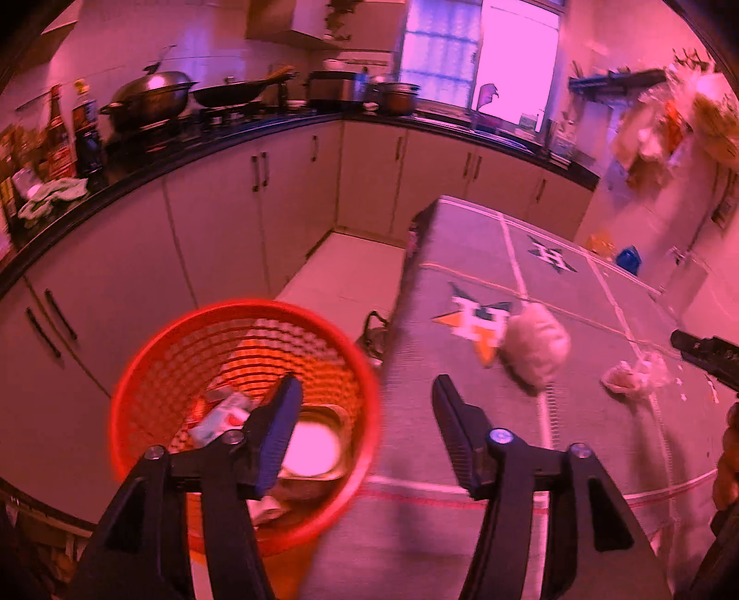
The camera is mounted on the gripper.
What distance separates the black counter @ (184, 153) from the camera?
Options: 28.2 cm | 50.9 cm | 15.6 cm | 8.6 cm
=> 50.9 cm
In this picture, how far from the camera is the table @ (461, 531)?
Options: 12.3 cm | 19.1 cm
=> 12.3 cm
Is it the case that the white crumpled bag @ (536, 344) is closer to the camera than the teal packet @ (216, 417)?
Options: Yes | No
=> Yes
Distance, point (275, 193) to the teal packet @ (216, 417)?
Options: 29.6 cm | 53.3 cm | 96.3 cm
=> 96.3 cm
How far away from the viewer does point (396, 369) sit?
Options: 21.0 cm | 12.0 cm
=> 21.0 cm
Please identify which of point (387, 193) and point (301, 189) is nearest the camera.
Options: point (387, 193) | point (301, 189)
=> point (301, 189)
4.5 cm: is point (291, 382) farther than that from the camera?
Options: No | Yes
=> Yes
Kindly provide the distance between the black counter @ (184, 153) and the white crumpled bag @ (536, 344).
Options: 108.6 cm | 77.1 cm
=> 77.1 cm
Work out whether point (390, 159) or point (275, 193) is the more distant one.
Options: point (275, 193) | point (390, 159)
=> point (390, 159)
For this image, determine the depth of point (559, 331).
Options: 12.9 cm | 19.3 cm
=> 19.3 cm
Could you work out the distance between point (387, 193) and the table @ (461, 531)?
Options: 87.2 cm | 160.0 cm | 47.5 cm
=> 160.0 cm
